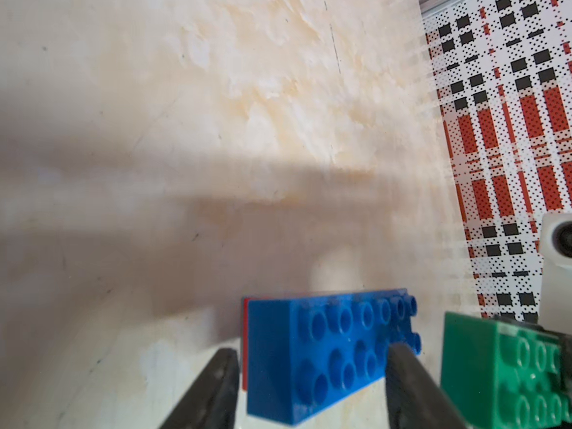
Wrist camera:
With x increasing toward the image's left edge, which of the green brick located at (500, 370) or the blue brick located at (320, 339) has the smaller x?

the green brick

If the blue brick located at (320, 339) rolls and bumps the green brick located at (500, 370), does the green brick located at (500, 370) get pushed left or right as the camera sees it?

right

